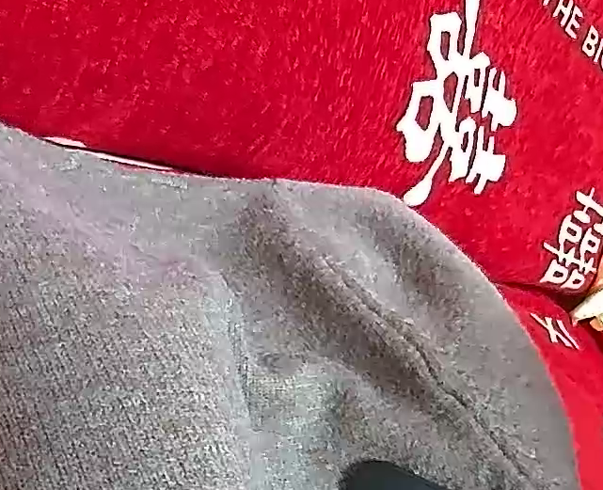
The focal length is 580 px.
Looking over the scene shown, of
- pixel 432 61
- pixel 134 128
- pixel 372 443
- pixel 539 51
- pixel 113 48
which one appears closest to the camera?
pixel 372 443

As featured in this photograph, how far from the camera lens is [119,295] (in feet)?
0.34

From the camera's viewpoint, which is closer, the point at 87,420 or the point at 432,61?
the point at 87,420

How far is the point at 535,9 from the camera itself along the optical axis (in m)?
0.54

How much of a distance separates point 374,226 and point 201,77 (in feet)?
0.64

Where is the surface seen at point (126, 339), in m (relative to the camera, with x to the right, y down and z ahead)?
(-0.030, 0.016, 0.096)

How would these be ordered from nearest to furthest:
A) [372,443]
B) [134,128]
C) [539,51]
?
1. [372,443]
2. [134,128]
3. [539,51]

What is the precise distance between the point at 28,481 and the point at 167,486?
22mm

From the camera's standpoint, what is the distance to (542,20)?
0.56m

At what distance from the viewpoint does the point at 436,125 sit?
492mm

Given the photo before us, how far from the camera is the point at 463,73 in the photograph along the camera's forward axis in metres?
0.50

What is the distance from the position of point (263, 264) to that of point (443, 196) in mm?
381

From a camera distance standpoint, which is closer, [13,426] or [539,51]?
[13,426]

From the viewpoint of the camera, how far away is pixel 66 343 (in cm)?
9.2

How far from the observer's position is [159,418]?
8.9 cm

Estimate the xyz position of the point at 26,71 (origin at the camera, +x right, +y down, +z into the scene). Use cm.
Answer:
(-15.1, -10.9, 30.6)

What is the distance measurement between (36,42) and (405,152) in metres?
0.30

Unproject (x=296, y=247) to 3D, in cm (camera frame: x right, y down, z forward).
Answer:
(-0.2, 0.1, 20.3)

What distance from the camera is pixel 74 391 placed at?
8.6 centimetres

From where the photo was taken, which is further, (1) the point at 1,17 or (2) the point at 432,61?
(2) the point at 432,61

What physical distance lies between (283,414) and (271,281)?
5.5 cm

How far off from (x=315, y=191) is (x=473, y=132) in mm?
349

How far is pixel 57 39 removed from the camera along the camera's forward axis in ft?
0.99
